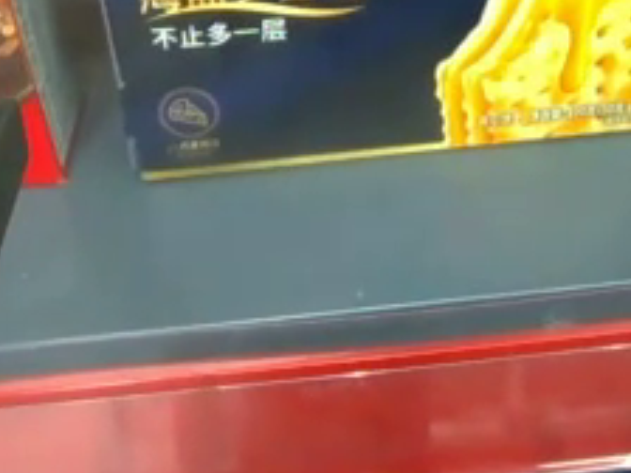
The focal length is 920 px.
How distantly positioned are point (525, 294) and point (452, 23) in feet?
0.227

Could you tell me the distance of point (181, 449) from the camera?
8.55 inches

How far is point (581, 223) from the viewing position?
231 millimetres

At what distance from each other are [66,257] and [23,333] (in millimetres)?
25

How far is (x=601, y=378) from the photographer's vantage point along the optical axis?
0.217 m

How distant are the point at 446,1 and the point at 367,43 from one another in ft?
0.072

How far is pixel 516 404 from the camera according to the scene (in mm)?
219

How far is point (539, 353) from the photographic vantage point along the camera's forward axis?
0.214 meters

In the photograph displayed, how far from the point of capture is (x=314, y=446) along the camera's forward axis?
22.0 cm

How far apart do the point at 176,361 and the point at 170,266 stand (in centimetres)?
2.6

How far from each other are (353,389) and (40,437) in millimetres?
72

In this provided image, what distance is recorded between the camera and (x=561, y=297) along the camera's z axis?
21.4 cm

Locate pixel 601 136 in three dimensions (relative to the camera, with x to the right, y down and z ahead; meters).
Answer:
(0.079, -0.028, 0.255)

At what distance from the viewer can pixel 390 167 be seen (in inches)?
9.84

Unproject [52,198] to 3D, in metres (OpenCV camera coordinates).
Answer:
(-0.070, -0.010, 0.247)

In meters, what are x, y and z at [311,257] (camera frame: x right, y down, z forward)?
(-0.001, 0.005, 0.226)

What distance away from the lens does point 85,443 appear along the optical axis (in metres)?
0.215

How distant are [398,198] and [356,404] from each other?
56 millimetres
